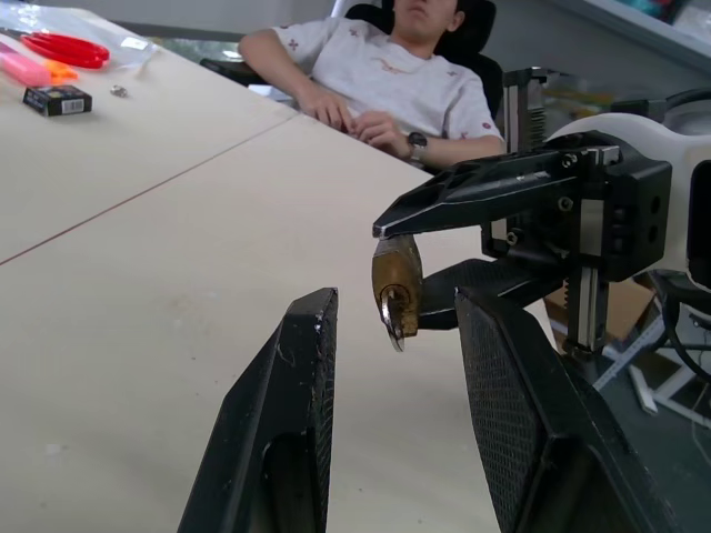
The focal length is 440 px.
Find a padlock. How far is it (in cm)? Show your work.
Location: (397, 284)
Opposite edges: (392, 238), (404, 337)
Span in the image = sqrt((404 - 392)**2 + (337 - 238)**2) = 100 px
Real span ~ 2.7 cm
Distance from the camera = focal length * real span / span in the image = 440 * 2.7 / 100 = 11.9 cm
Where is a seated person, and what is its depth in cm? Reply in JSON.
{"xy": [382, 77], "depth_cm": 97.4}
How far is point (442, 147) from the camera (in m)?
0.892
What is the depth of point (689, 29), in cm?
104.0
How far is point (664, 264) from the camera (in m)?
0.149
